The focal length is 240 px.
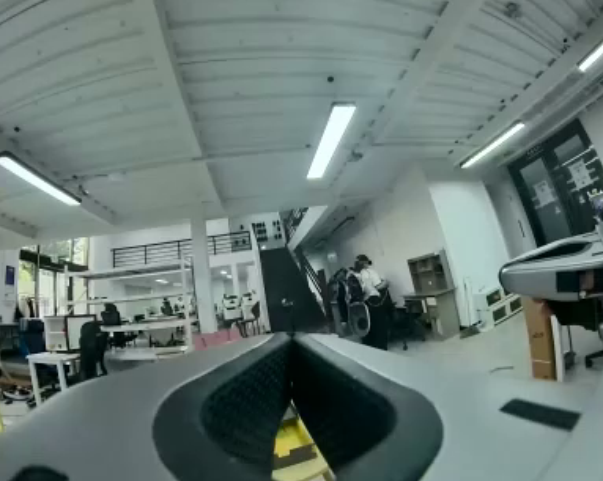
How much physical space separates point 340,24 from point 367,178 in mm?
3010

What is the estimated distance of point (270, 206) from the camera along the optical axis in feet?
13.318

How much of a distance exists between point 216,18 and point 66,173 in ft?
8.693

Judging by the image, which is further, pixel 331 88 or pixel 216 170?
pixel 216 170

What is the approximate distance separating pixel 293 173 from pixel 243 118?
1456 millimetres

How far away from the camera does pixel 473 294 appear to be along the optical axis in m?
3.280

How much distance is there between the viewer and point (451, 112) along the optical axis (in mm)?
2545

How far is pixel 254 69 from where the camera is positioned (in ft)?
5.188

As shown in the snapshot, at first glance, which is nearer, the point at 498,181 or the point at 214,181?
the point at 214,181

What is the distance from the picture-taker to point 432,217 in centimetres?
370.1

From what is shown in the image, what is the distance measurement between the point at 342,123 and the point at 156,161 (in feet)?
7.012

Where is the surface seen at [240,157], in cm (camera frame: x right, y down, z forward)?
(-76.3, -102.5, 279.1)

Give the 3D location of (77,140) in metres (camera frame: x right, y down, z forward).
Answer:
(-2.257, -0.963, 1.713)

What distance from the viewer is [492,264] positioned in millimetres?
3552

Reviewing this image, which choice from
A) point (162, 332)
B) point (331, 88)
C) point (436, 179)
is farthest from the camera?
point (162, 332)

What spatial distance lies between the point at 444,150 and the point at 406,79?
7.145ft

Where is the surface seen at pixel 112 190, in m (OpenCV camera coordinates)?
(-2.676, -0.655, 2.773)

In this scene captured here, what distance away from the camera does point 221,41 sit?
4.168 ft

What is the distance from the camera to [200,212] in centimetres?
374.9

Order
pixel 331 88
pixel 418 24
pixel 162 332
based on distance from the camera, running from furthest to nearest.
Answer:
pixel 162 332, pixel 331 88, pixel 418 24

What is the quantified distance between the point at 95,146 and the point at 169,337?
13.179 feet

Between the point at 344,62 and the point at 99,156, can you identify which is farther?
the point at 99,156

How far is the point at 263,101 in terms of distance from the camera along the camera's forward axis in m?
1.947
